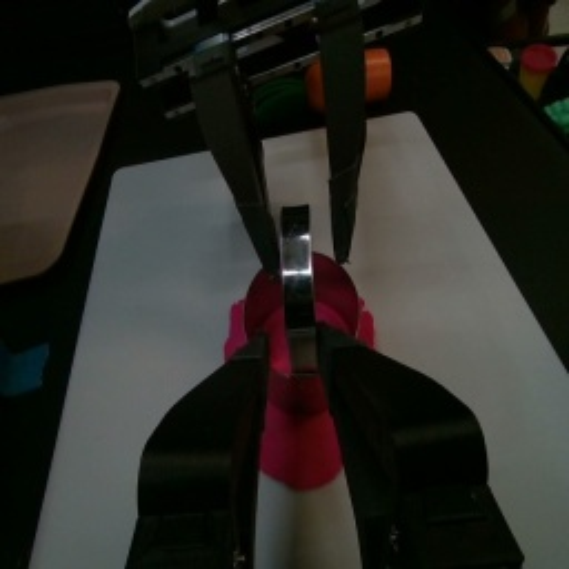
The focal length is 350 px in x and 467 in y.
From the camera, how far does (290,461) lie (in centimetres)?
16.9

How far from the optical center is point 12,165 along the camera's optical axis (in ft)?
1.06

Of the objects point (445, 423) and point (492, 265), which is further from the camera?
point (492, 265)

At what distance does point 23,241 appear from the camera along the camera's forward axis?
0.887ft

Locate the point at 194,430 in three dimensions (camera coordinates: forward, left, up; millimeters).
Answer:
(77, 20, -23)

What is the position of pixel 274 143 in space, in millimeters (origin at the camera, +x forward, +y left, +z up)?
(312, 11, 98)

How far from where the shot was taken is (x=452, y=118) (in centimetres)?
31.7

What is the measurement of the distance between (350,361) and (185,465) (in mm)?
53

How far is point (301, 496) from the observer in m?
0.17

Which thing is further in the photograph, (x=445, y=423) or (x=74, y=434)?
(x=74, y=434)

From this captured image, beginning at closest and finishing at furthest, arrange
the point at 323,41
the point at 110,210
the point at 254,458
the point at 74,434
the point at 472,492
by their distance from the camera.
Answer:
the point at 472,492 → the point at 254,458 → the point at 323,41 → the point at 74,434 → the point at 110,210

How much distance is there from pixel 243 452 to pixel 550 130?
0.35 metres

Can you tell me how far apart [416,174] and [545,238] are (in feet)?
0.32

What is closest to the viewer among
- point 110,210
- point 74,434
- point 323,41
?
point 323,41

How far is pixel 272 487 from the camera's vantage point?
16.9cm

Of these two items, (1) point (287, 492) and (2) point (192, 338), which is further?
(2) point (192, 338)

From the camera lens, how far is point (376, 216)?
0.851 feet

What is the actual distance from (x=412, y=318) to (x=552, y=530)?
0.324 feet

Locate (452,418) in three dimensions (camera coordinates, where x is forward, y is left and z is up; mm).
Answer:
(75, -36, -21)

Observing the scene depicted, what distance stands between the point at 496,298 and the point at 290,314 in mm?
160

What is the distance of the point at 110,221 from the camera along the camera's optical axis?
0.28 m

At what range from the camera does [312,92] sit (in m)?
0.30

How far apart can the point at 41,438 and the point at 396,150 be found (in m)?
0.30
